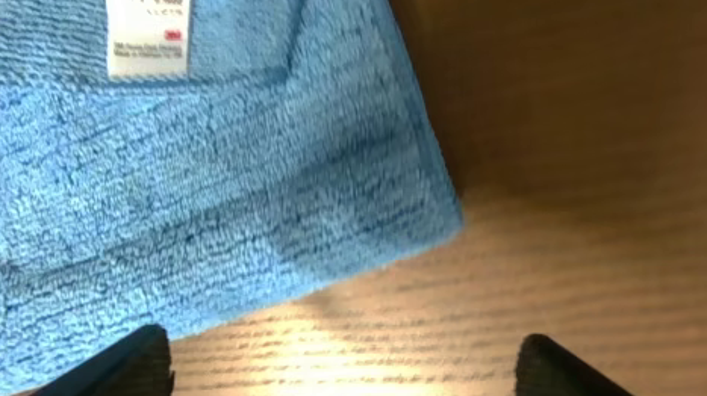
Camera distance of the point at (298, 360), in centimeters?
The camera is 15.3 centimeters from the point at (298, 360).
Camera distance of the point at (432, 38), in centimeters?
Maybe 13.5 centimeters.
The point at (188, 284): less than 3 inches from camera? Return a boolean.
False
